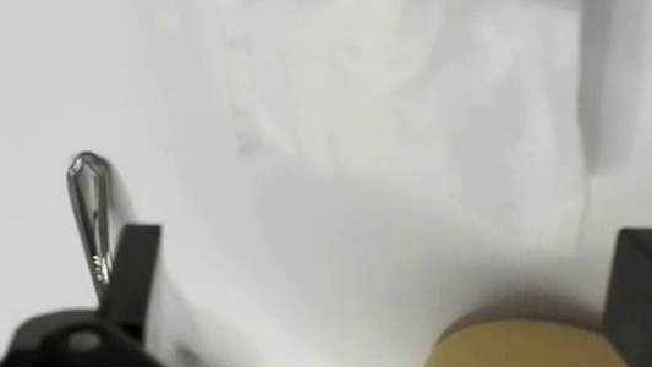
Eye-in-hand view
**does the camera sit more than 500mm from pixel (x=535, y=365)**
No

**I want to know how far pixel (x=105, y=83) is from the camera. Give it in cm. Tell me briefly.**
The range from the camera to pixel (x=105, y=83) is 30cm.

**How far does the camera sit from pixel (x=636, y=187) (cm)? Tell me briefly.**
The depth of pixel (x=636, y=187) is 24cm.

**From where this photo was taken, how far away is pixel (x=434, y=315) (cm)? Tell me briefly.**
The z-distance from the camera to pixel (x=434, y=315) is 31cm.

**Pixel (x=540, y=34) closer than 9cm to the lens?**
No

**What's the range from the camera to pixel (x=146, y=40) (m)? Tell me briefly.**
The estimated depth of pixel (x=146, y=40) from the camera is 0.28m.

